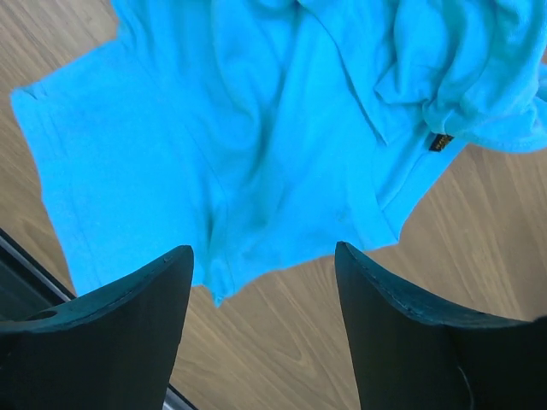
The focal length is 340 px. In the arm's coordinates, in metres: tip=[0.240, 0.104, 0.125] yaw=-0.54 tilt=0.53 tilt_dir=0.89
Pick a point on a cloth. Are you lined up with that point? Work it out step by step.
Cloth: at (257, 132)
Spot straight below the gripper: (257, 191)
Error right in the picture: about 0.001 m
Error up in the picture: about 0.040 m
Picture right, in the arm's axes = (cos(yaw), sin(yaw)) = (cos(-0.54), sin(-0.54)) = (0.858, -0.514)
Picture up, in the arm's axes = (-sin(yaw), cos(yaw)) = (0.514, 0.858)
Move = error right * picture right + error up * picture up = 0.001 * (0.858, -0.514) + 0.040 * (0.514, 0.858) = (0.021, 0.034) m
Goal = tip + move = (0.240, 0.104) + (0.021, 0.034) = (0.261, 0.138) m
Distance to move = sqrt(0.021^2 + 0.034^2) = 0.040 m
Lined up (within 0.02 m)? 0.040 >= 0.02, so no
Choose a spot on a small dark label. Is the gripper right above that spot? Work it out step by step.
Small dark label: at (441, 141)
Spot straight below the gripper: (257, 191)
Error right in the picture: about 0.125 m
Error up in the picture: about 0.032 m
Picture right, in the arm's axes = (cos(yaw), sin(yaw)) = (cos(-0.54), sin(-0.54)) = (0.858, -0.514)
Picture up, in the arm's axes = (-sin(yaw), cos(yaw)) = (0.514, 0.858)
Move = error right * picture right + error up * picture up = 0.125 * (0.858, -0.514) + 0.032 * (0.514, 0.858) = (0.124, -0.037) m
Goal = tip + move = (0.240, 0.104) + (0.124, -0.037) = (0.364, 0.067) m
Distance to move = sqrt(0.124^2 + (-0.037)^2) = 0.129 m
Lined up (within 0.02 m)? 0.129 >= 0.02, so no
